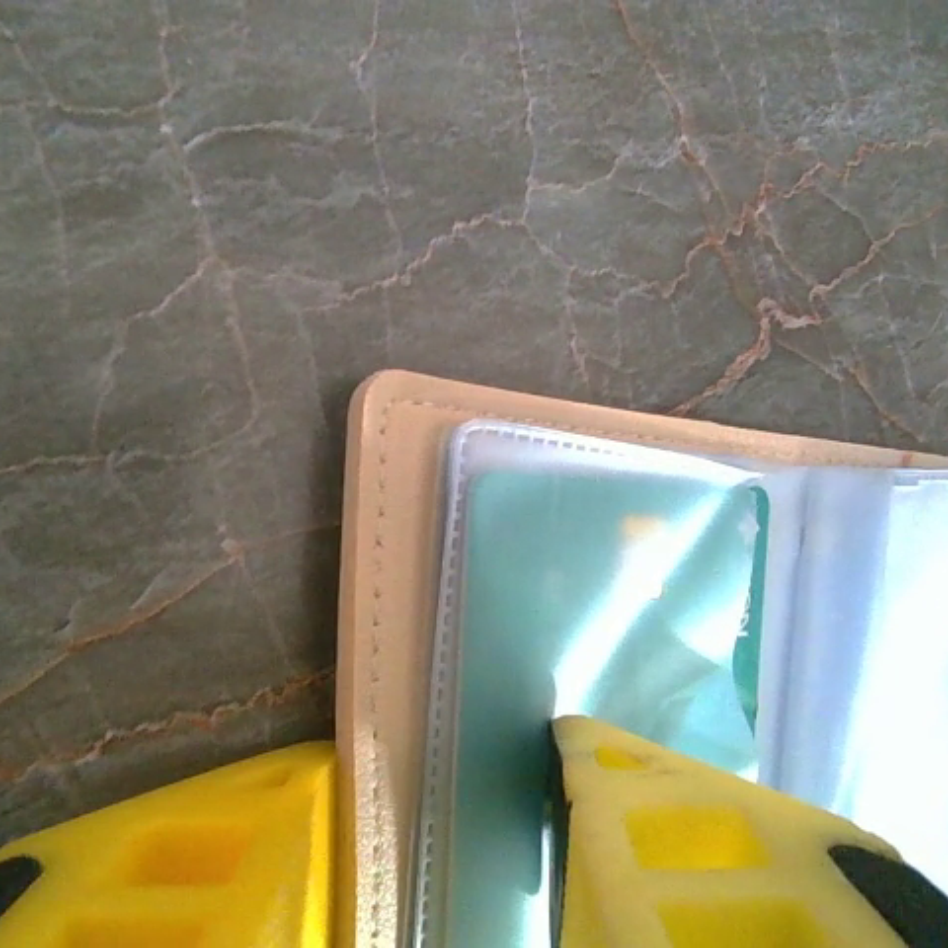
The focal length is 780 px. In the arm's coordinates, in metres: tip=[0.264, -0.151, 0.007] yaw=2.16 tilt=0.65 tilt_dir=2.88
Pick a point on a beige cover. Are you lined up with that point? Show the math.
Beige cover: pixel (405, 413)
Spot straight below the gripper: (452, 763)
Offset right in the image ≈ -0.005 m
Offset up in the image ≈ 0.042 m
Image right, in the arm's axes = (cos(yaw), sin(yaw)) = (cos(2.16), sin(2.16)) = (-0.556, 0.831)
Image up, in the arm's axes = (-sin(yaw), cos(yaw)) = (-0.831, -0.556)
Move = offset right × image right + offset up × image up = -0.005 × (-0.556, 0.831) + 0.042 × (-0.831, -0.556) = (-0.032, -0.028) m
Target = tip + move = (0.264, -0.151) + (-0.032, -0.028) = (0.232, -0.179) m
Distance to move = √((-0.032)² + (-0.028)²) = 0.043 m
Lined up (within 0.02 m)? 0.043 ≥ 0.02, so no
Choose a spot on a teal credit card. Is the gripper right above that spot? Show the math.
Teal credit card: pixel (613, 593)
Spot straight below the gripper: (452, 763)
Offset right in the image ≈ 0.022 m
Offset up in the image ≈ 0.019 m
Image right, in the arm's axes = (cos(yaw), sin(yaw)) = (cos(2.16), sin(2.16)) = (-0.556, 0.831)
Image up, in the arm's axes = (-sin(yaw), cos(yaw)) = (-0.831, -0.556)
Move = offset right × image right + offset up × image up = 0.022 × (-0.556, 0.831) + 0.019 × (-0.831, -0.556) = (-0.028, 0.008) m
Target = tip + move = (0.264, -0.151) + (-0.028, 0.008) = (0.236, -0.143) m
Distance to move = √((-0.028)² + 0.008²) = 0.029 m
Lined up (within 0.02 m)? 0.029 ≥ 0.02, so no
